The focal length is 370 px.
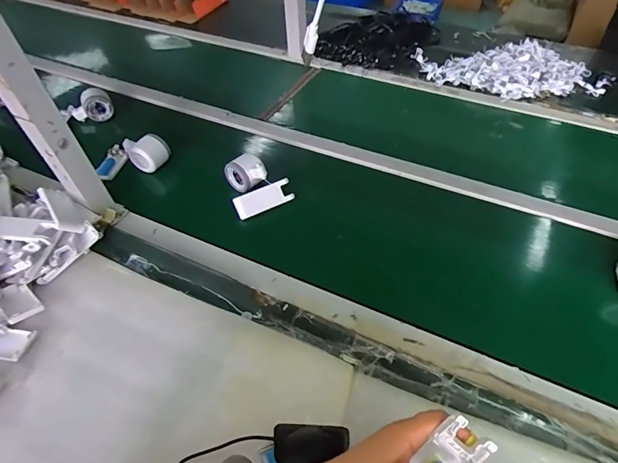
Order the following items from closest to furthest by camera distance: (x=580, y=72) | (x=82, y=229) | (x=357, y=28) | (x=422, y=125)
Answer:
1. (x=82, y=229)
2. (x=422, y=125)
3. (x=580, y=72)
4. (x=357, y=28)

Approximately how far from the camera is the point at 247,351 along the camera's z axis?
0.49m

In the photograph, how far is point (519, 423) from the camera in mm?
415

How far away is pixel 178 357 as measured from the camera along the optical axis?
1.633 ft

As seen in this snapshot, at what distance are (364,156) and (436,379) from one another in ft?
1.45

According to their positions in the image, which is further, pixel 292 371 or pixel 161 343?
pixel 161 343

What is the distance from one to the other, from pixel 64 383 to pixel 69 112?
1.992ft

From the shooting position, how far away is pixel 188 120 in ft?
2.65

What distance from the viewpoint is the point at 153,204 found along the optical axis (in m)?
0.77

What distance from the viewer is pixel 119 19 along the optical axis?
123.5 cm

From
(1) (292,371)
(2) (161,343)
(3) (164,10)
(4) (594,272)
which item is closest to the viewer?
(1) (292,371)

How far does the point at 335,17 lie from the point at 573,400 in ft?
4.22

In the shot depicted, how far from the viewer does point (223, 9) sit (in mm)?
1417

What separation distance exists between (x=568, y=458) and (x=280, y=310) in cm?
37.4

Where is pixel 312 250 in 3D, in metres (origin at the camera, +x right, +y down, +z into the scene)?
(0.010, 0.040, 0.786)

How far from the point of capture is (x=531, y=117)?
2.744ft

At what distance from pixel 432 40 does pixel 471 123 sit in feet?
1.58

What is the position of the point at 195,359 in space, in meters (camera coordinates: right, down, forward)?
(-0.145, 0.165, 0.489)

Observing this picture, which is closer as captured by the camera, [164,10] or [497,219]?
[497,219]

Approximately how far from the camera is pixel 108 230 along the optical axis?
0.61 meters

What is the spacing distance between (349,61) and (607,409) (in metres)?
0.94

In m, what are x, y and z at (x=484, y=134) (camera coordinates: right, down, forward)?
(0.388, -0.213, 0.800)

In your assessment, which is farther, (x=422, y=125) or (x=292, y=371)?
(x=422, y=125)
